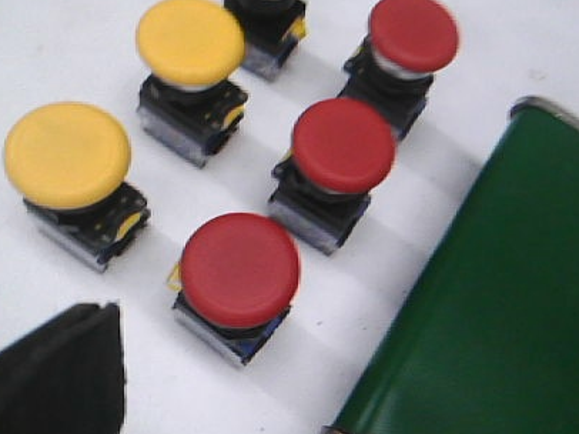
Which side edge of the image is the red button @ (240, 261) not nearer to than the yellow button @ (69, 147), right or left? left
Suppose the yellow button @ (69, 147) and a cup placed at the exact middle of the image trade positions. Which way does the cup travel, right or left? left
